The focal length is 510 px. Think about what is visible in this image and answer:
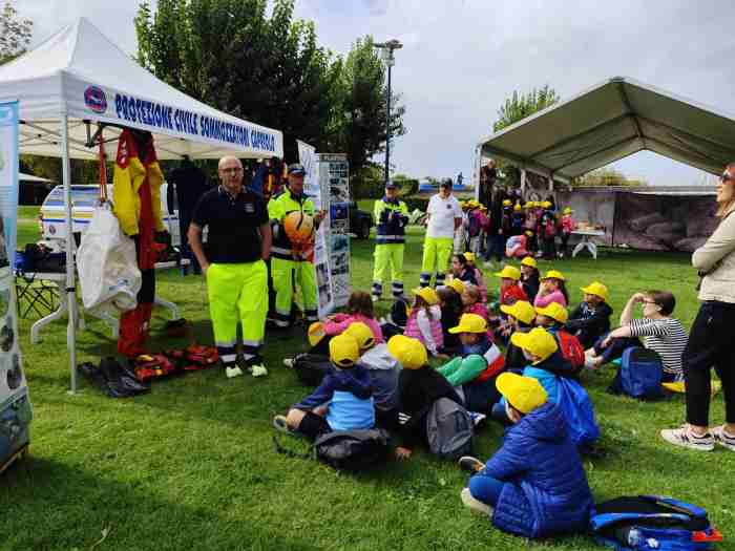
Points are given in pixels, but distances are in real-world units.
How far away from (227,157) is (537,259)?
1343 centimetres

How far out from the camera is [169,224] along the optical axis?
1220cm

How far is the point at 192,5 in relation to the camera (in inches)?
668

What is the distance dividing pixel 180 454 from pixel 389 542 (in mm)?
1665

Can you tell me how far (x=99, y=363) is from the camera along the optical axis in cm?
509

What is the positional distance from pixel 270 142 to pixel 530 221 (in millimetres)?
11052

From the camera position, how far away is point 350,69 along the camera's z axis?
27.5m

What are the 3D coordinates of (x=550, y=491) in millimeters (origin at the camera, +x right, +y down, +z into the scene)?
(976, 1153, 2711)

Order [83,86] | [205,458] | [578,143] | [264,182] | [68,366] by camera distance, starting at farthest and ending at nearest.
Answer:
1. [578,143]
2. [264,182]
3. [68,366]
4. [83,86]
5. [205,458]

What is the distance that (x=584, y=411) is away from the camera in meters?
3.75

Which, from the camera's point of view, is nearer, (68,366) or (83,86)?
(83,86)

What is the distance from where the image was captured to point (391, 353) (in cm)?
377

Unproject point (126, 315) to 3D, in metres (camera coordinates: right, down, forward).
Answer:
(-2.57, 0.43, 5.43)

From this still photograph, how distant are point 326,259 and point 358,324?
153 inches

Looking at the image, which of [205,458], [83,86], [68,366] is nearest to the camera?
[205,458]

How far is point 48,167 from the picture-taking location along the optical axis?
38.2 m

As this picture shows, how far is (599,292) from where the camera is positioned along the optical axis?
5.91 m

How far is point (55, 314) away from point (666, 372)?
6.82 m

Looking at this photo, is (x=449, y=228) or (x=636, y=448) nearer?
(x=636, y=448)

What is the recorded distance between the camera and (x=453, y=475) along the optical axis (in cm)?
341

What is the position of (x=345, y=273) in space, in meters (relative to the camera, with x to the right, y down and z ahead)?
(-0.36, -0.03, 8.46)

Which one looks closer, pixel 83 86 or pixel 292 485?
pixel 292 485

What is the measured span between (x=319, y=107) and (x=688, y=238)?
15.3 m
